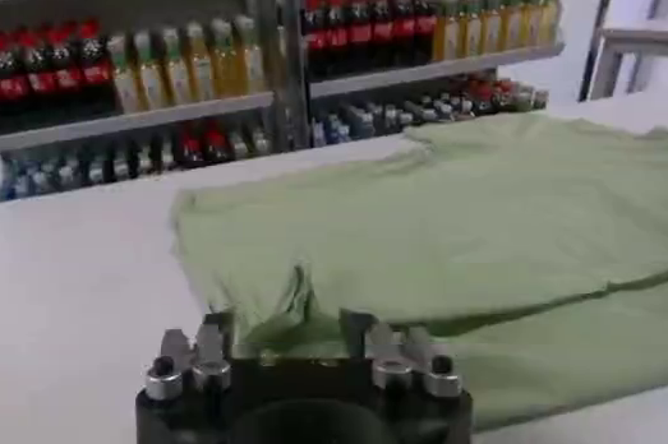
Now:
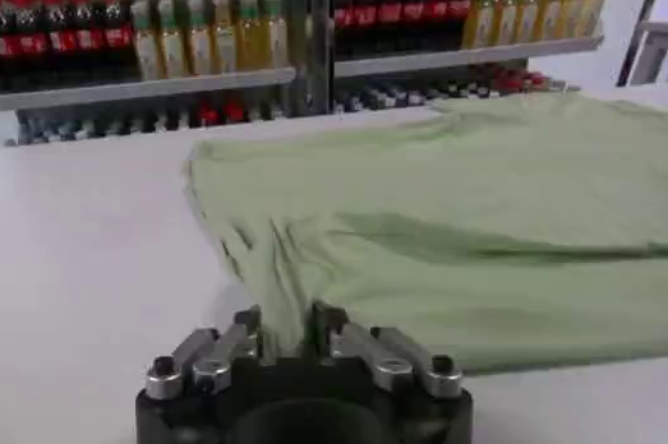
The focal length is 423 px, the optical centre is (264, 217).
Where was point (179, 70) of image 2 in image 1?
[158, 102]
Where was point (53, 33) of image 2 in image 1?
[31, 75]
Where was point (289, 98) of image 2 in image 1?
[269, 119]
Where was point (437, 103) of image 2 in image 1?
[410, 131]
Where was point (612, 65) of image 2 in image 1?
[576, 69]
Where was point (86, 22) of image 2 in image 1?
[64, 62]
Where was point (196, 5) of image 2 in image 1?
[172, 38]
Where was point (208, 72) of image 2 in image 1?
[187, 101]
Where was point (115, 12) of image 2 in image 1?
[93, 50]
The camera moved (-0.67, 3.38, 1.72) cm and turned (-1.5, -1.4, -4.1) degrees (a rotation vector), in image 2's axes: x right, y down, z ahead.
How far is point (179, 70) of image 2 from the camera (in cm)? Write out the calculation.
In image 1: (158, 102)
Lens distortion: small
With the camera's turn undone = (158, 102) rotated by (1.5, 1.4, 4.1) degrees = (177, 84)
Disparity in y = 84 - 70 = 14 px
Pixels from centre = 84 - 217 = -133 px
Depth = (focal length * move down - pixels from centre * move ahead) / disparity = (423 * 3.38 - (-133) * 1.72) / 14 = (1429.74 - (-228.76)) / 14 = 1658.5 / 14 = 118.5 cm
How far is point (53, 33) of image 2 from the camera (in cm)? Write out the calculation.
In image 1: (31, 75)
Lens distortion: small
With the camera's turn undone = (31, 75) rotated by (1.5, 1.4, 4.1) degrees = (53, 49)
Disparity in y = 49 - 33 = 16 px
Pixels from centre = 49 - 217 = -168 px
Depth = (focal length * move down - pixels from centre * move ahead) / disparity = (423 * 3.38 - (-168) * 1.72) / 16 = (1429.74 - (-288.96)) / 16 = 1718.7 / 16 = 107.4 cm
